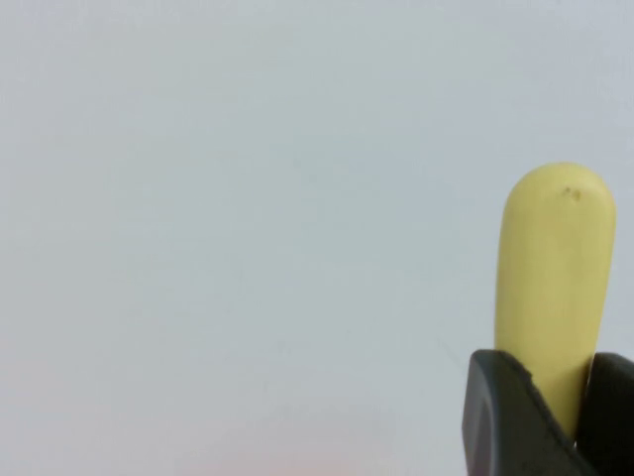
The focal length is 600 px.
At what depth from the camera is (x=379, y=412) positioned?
46.8 centimetres

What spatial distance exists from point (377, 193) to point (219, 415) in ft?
0.66

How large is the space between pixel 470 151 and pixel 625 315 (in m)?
0.19

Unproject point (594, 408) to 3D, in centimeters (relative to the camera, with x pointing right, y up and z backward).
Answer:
(5.0, -2.9, -10.7)

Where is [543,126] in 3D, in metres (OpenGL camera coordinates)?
(0.177, 0.092, -0.465)

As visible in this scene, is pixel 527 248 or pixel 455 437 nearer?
pixel 527 248

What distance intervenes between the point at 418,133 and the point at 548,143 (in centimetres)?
11.0

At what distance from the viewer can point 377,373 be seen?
46.1cm

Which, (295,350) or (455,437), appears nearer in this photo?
(295,350)

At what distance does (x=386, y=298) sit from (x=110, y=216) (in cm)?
21.0

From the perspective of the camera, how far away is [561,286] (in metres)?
0.12

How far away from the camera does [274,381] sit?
1.465 feet

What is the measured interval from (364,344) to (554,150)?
21.2 centimetres

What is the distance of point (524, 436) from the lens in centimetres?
8.1

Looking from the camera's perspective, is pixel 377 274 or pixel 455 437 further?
pixel 455 437

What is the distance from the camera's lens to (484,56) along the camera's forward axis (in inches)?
17.68

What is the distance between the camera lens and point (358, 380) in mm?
456

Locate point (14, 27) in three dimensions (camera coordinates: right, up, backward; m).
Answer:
(-0.204, 0.149, -0.410)

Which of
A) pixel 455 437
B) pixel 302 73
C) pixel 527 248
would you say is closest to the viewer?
pixel 527 248

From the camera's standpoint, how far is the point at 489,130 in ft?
1.48

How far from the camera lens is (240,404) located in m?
0.44

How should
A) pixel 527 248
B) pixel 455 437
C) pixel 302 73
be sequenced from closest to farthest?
pixel 527 248, pixel 302 73, pixel 455 437
